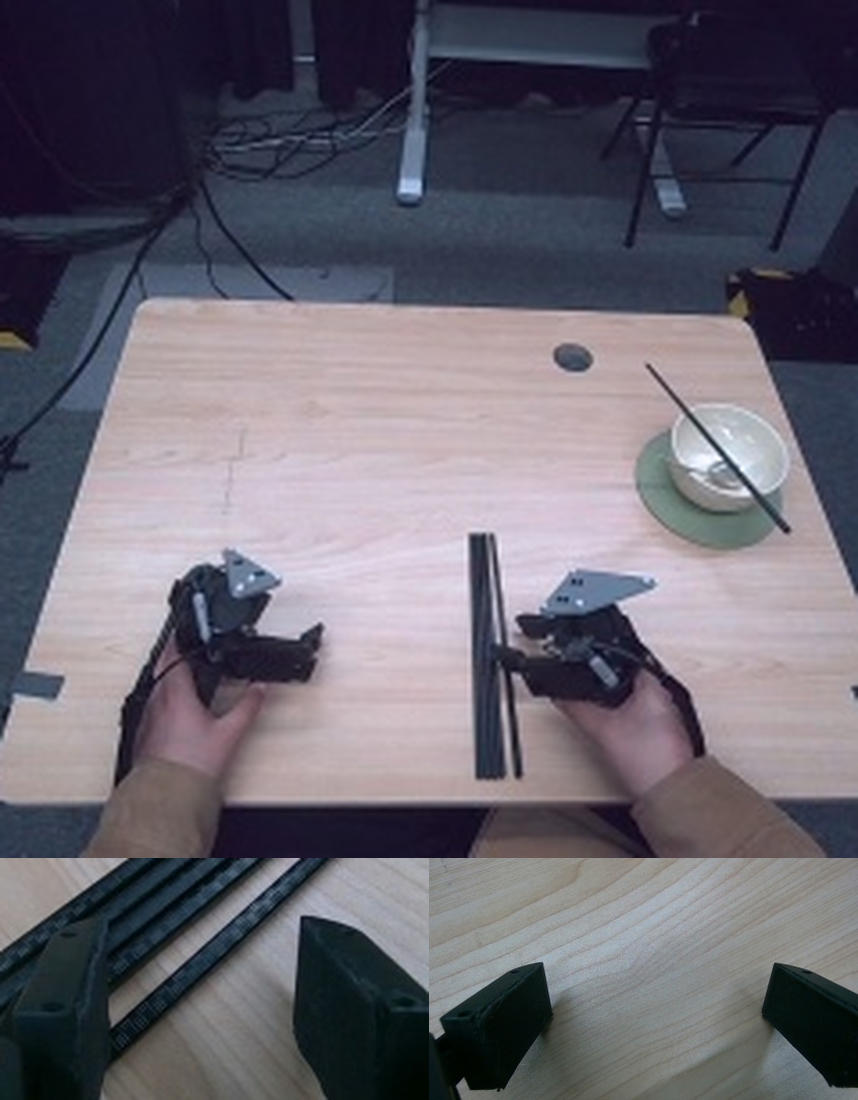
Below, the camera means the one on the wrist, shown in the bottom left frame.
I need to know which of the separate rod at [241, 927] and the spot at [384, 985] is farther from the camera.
separate rod at [241, 927]
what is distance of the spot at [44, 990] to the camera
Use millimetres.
71
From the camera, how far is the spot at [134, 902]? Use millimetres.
120
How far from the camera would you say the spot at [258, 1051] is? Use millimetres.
111
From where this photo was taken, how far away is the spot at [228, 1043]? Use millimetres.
111
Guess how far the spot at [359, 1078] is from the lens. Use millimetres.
75
